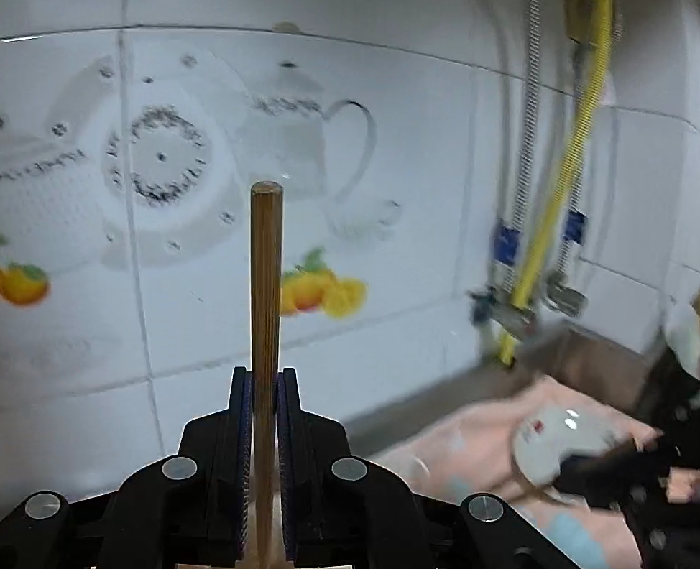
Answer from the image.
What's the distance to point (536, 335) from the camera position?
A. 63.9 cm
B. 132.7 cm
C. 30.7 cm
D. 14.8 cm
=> A. 63.9 cm
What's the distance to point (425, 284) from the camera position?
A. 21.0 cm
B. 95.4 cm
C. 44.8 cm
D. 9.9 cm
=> C. 44.8 cm
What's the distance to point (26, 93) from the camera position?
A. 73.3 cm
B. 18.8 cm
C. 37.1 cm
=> B. 18.8 cm
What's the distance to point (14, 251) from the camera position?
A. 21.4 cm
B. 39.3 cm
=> A. 21.4 cm
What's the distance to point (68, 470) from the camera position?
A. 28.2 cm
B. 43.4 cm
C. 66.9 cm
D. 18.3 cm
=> A. 28.2 cm
